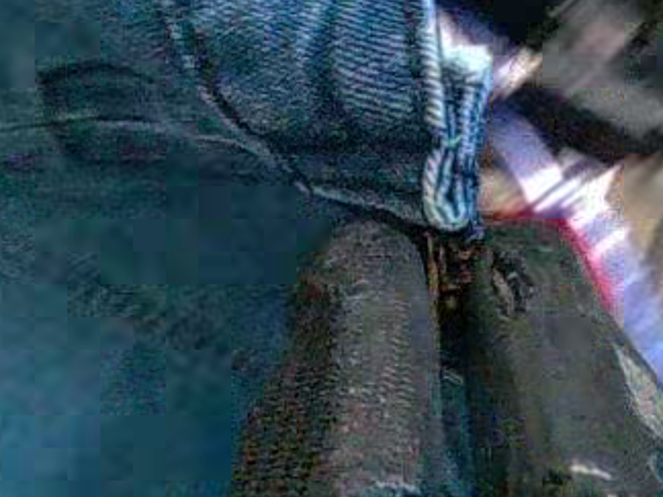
**Which is the more distant of the surface at [5, 215] and the surface at [324, 438]? Answer in a sentence.**
Between the surface at [5, 215] and the surface at [324, 438], the object deeper in the scene is the surface at [5, 215].

**Depth reading at the surface at [514, 19]? Answer in a sentence.**
As far as I can tell, the surface at [514, 19] is 17.7 cm from the camera.

**The surface at [578, 158]: less than 9 cm from camera?**
No

**Which of the surface at [590, 23] and the surface at [264, 21] is the camera farther from? Answer in a sentence.**
Ranking the surface at [590, 23] and the surface at [264, 21] by depth, the farther comes out as the surface at [590, 23].

**From this vantage point, how far off is the surface at [48, 199]? Answer in a sentence.**
The surface at [48, 199] lies at roughly 18.9 cm from the camera.

